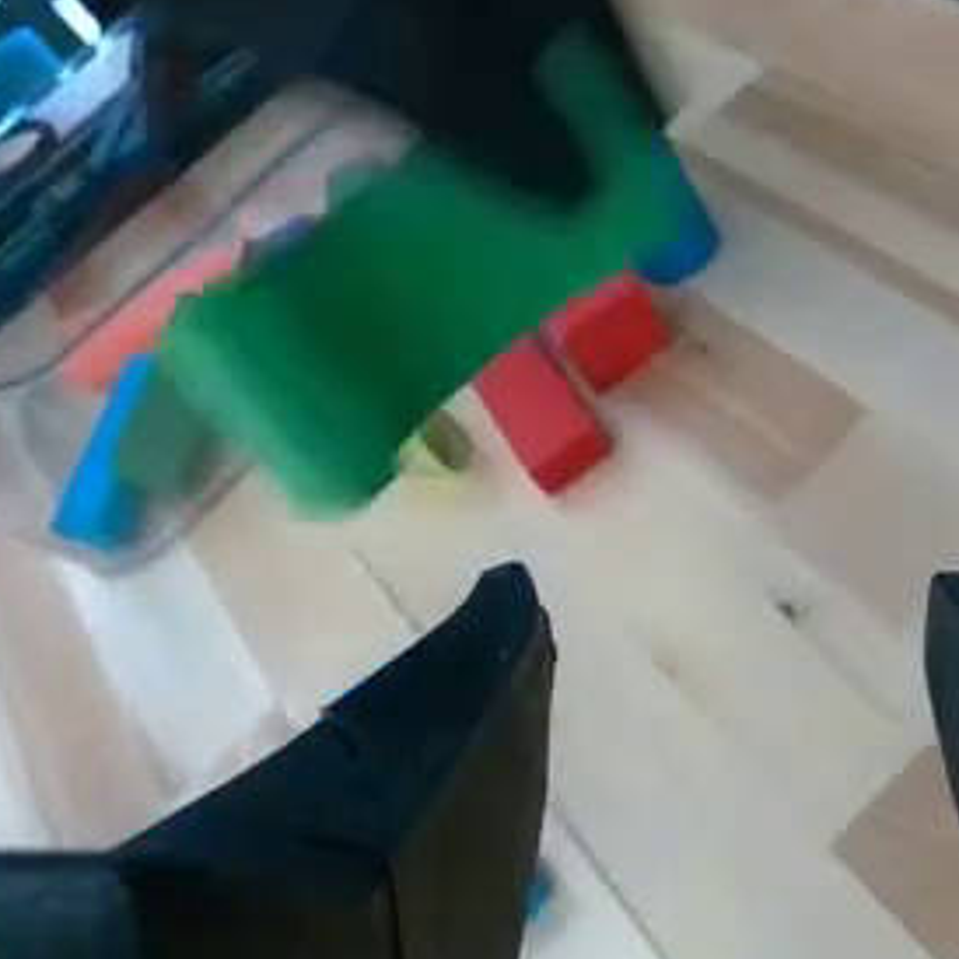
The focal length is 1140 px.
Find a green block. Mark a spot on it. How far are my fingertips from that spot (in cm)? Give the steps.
Where the fingertips would meet: at (739, 633), depth ≈ 11.0 cm
Green block: at (309, 390), depth ≈ 14.1 cm
Forward = object depth - fingertip depth = 14.1 - 11.0 = 3.1 cm
Right of the fingertips ≈ -5.1 cm
Down from the fingertips ≈ -2.5 cm
Total distance = √(forward² + right² + down²) = √(3.1² + (-5.1)² + (-2.5)²) = 6.5 cm
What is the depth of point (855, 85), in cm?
38.3
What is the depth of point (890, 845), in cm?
24.4
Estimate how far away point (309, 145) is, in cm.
50.3
